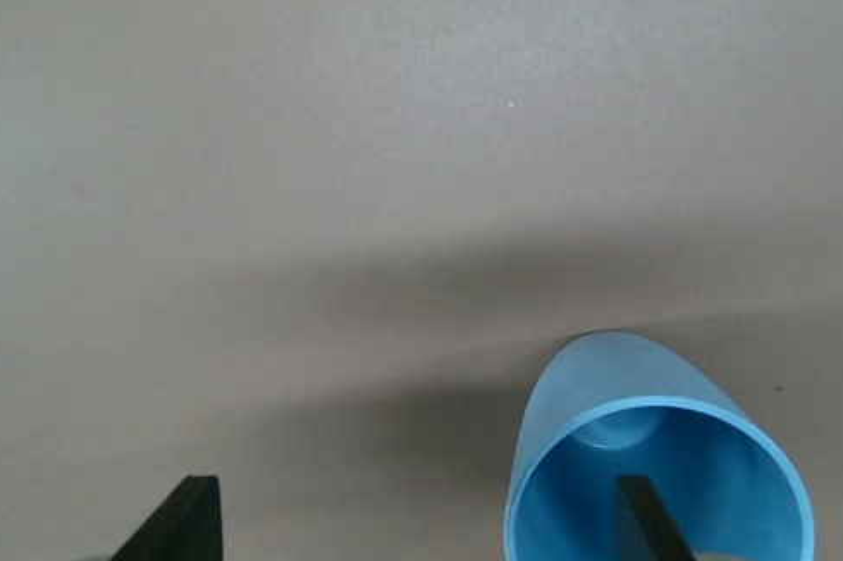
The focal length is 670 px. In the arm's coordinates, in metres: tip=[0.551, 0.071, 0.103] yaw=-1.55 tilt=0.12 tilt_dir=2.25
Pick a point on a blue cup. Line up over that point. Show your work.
Blue cup: pixel (618, 406)
Where the gripper would land: (462, 347)
Error right in the image ≈ 0.050 m
Error up in the image ≈ 0.014 m (measured in the arm's xy plane; from this camera angle, the point appears below the landing spot)
Image right, in the arm's axes = (cos(yaw), sin(yaw)) = (cos(-1.55), sin(-1.55)) = (0.021, -1.000)
Image up, in the arm's axes = (-sin(yaw), cos(yaw)) = (1.000, 0.021)
Move = error right × image right + error up × image up = 0.050 × (0.021, -1.000) + 0.014 × (1.000, 0.021) = (0.015, -0.050) m
Goal = tip + move = (0.551, 0.071) + (0.015, -0.050) = (0.566, 0.021) m
Length of the move = √(0.015² + (-0.050)²) = 0.052 m
Lined up before the move (within 0.02 m)? 0.052 ≥ 0.02, so no
